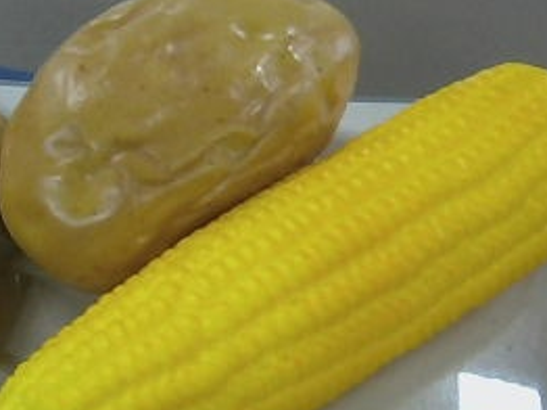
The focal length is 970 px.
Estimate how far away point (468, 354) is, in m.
0.234
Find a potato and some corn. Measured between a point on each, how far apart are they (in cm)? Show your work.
Potato: pixel (205, 86), depth ≈ 21.2 cm
Corn: pixel (345, 264), depth ≈ 20.0 cm
Gap across the image ≈ 4.8 cm
Depth gap = 21.2 - 20.0 = 1.2 cm
Distance = √(gap across the image² + depth gap²) = √(4.8² + 1.2²) = 4.9 cm
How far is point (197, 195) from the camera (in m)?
0.214
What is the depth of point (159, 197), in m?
0.212
